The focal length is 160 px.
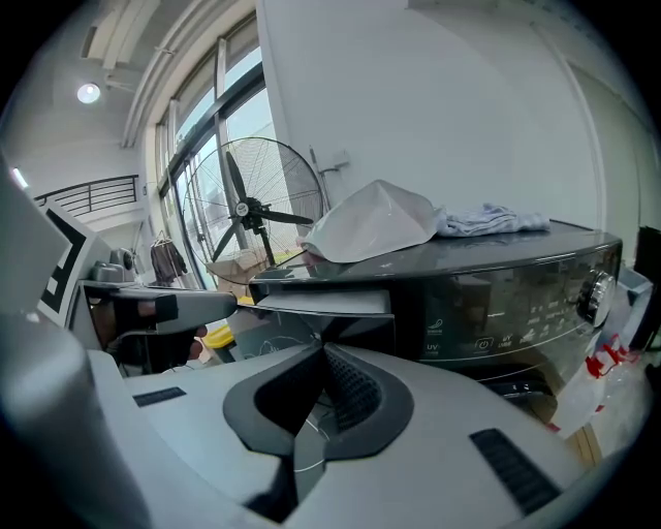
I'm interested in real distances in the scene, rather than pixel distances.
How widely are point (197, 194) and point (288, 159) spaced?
1892mm

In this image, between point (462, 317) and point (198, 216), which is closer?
point (462, 317)

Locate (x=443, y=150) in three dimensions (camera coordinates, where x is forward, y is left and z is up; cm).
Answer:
(54.1, -55.6, 56.3)

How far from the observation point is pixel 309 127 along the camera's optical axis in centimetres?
71.4

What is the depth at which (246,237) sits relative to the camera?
153.8cm

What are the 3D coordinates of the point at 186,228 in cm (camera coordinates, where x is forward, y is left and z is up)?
(200.0, 231.0, 63.4)

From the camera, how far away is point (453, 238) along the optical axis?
179 millimetres

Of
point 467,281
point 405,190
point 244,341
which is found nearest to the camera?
point 467,281

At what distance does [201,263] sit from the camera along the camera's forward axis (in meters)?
2.106

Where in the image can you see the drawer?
(320, 301)

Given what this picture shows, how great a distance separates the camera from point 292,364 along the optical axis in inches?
2.96

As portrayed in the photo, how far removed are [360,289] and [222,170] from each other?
79.24 inches

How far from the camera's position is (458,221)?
0.177m

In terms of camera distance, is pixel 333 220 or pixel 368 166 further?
pixel 368 166

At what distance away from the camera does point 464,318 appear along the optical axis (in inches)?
4.07

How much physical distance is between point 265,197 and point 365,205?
777mm

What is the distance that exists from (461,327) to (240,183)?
35.51 inches

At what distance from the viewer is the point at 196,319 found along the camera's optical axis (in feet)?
0.339
